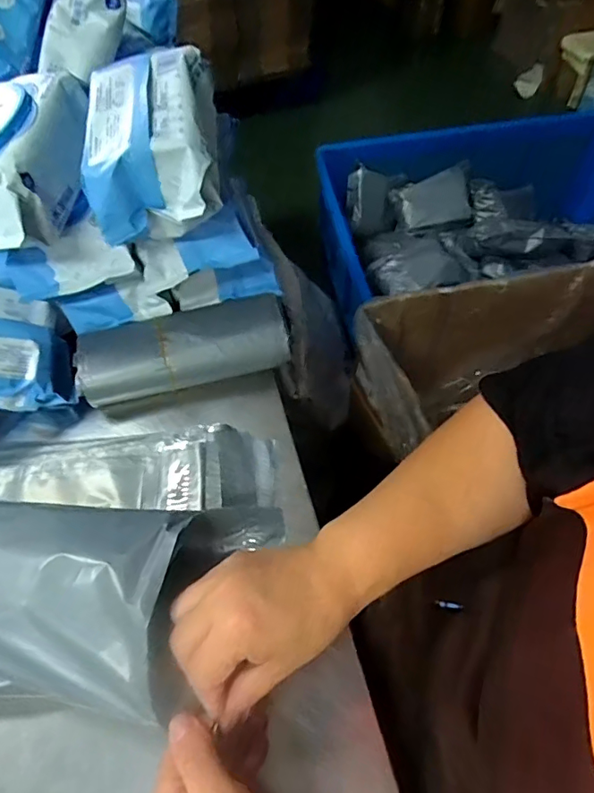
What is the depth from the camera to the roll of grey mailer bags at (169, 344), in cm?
51.0
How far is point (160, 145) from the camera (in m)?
0.403
